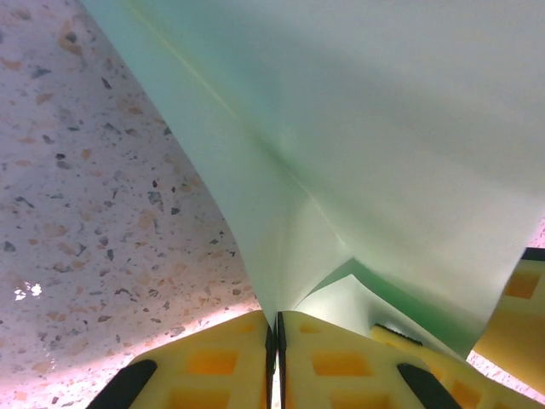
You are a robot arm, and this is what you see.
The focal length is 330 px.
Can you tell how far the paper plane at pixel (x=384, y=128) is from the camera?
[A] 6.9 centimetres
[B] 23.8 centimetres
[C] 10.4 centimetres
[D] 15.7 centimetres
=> C
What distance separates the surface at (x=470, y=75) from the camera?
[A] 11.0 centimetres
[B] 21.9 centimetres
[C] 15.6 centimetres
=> A
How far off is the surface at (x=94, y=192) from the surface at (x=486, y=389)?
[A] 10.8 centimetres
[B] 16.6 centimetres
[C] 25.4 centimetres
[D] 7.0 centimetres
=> A
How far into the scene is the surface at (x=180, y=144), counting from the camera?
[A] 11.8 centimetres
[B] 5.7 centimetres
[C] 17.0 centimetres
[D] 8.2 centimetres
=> D
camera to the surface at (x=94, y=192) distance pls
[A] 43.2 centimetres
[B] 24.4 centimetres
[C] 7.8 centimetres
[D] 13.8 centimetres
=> C
